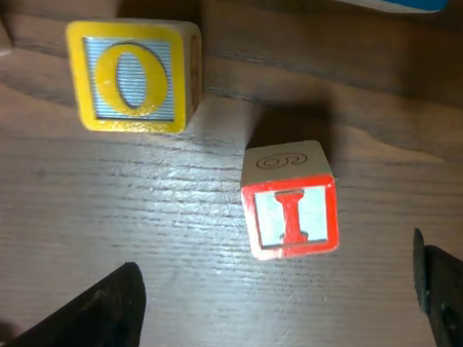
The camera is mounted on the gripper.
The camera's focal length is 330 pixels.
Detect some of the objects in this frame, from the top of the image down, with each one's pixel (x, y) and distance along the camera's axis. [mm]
1. wooden block: [129, 75]; 89 mm
2. wooden block: [288, 191]; 105 mm

